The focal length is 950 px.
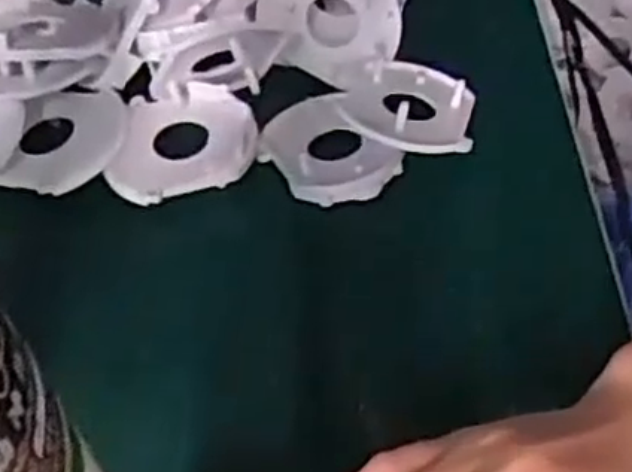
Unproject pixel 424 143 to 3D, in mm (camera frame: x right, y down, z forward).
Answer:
(47, -41, 415)

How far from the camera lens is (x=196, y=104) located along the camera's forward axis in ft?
1.508

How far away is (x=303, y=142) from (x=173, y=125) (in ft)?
0.198

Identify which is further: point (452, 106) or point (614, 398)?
point (452, 106)

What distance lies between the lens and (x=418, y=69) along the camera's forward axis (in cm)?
45.9

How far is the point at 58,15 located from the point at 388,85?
6.57 inches

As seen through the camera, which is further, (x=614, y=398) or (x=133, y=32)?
(x=133, y=32)

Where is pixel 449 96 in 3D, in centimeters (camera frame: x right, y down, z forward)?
(6.3, -6.7, 44.9)

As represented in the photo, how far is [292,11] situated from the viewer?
46.7 cm

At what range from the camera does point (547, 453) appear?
0.251 meters

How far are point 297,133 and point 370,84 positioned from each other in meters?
0.042

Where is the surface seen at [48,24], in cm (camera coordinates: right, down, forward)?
(-13.0, -10.4, 47.8)

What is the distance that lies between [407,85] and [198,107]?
0.327ft

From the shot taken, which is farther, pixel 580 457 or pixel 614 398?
pixel 614 398

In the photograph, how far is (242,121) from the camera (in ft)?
1.463

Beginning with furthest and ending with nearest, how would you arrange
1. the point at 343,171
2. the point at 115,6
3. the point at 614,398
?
1. the point at 115,6
2. the point at 343,171
3. the point at 614,398

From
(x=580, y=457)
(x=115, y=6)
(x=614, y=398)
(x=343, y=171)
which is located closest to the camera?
(x=580, y=457)

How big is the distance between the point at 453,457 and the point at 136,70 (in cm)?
27.0

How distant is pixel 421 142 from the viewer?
417 millimetres

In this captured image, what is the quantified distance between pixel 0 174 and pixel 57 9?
0.097 meters

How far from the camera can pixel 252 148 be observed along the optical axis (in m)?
0.439

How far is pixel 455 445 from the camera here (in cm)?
26.4

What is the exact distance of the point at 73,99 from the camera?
0.466 metres
